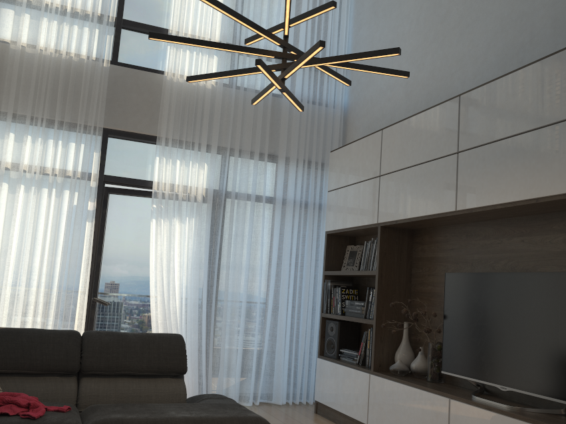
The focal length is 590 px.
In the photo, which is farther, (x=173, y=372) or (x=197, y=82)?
(x=197, y=82)

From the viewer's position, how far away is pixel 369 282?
5.42m

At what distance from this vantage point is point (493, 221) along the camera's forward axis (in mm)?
3960

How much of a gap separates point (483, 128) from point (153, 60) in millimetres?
3504

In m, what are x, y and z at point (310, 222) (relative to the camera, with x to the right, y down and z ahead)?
(0.28, 0.11, 5.97)

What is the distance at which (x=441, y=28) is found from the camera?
15.8 feet

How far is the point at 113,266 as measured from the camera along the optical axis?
18.7ft

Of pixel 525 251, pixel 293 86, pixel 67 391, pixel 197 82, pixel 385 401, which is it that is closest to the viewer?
pixel 67 391

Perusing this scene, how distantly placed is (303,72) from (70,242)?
9.46 ft

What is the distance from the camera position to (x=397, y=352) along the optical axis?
456 cm

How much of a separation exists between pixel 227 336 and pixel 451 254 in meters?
2.37

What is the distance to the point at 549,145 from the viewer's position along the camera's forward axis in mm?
3131

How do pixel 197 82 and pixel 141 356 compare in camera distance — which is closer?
pixel 141 356

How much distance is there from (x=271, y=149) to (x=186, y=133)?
2.92 ft

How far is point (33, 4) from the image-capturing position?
521cm

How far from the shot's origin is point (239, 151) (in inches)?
232

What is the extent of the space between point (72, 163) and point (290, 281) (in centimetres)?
231

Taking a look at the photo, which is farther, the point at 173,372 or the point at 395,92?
the point at 395,92

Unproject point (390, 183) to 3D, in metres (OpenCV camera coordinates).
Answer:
(0.84, -0.22, 4.63)

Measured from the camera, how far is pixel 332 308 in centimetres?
540

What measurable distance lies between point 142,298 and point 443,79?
134 inches

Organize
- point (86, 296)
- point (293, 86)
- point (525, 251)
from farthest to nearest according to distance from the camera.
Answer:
point (293, 86) > point (86, 296) > point (525, 251)

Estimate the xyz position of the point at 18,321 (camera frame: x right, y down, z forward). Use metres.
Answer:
(-2.20, 0.91, 4.93)
